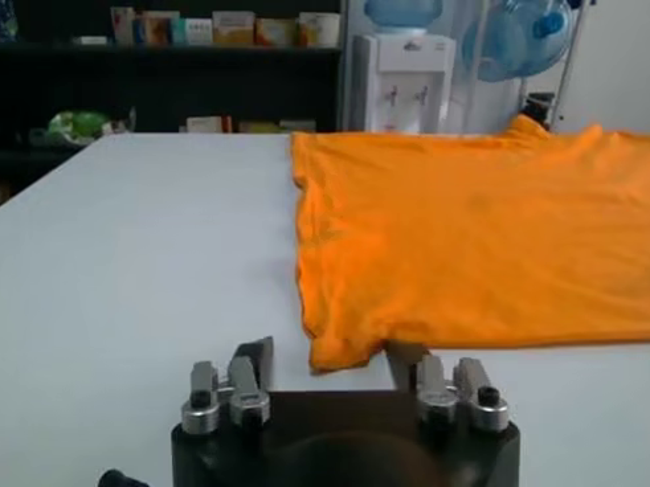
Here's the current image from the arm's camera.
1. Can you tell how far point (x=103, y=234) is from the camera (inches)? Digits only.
13.4
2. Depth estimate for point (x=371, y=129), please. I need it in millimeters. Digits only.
1569
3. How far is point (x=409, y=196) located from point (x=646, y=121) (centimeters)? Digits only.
220.5
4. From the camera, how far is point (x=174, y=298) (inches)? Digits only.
10.5
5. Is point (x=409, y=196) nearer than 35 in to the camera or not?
yes
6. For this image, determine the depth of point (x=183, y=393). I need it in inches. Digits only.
7.9
